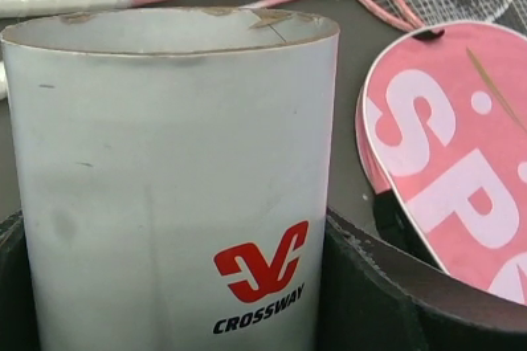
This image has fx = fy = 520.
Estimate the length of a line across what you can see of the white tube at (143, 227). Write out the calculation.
Physical span ~ 5.6 cm
Edges: (25, 227), (323, 227)
Apparent span = 323 - 25 = 298 px
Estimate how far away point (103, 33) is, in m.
0.124
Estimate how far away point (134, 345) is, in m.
0.087
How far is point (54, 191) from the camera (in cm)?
8.5
